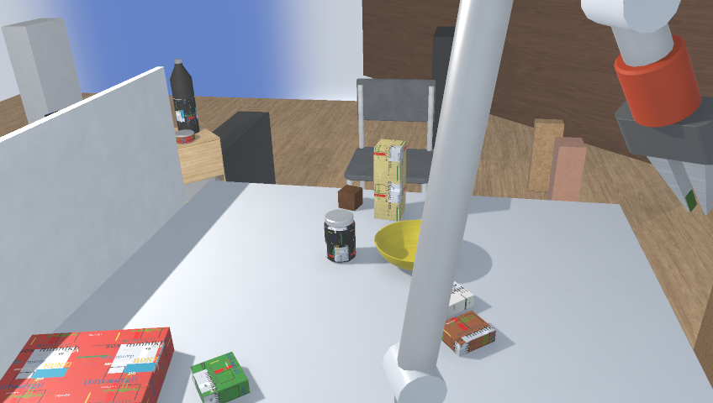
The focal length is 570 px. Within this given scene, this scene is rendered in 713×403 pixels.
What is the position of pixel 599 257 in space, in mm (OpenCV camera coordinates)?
(551, 127, 1295)

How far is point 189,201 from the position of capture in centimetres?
161.0

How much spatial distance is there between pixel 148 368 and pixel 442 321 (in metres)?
0.516

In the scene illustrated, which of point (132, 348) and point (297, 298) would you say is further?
point (297, 298)

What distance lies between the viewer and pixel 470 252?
4.358 ft

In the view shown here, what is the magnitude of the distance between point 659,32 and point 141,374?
0.857 m

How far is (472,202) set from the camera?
1.563 meters

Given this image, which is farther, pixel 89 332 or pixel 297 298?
pixel 297 298

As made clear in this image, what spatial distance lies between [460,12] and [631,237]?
1033mm

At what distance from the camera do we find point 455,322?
3.452 ft

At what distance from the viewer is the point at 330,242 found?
1.275 meters

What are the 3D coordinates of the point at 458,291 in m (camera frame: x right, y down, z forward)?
(0.204, 0.181, 1.140)

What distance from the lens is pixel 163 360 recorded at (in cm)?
97.4

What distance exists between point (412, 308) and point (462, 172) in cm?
18.4

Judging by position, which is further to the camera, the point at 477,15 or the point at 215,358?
the point at 215,358

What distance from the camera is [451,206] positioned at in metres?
0.613

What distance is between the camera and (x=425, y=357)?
27.38 inches
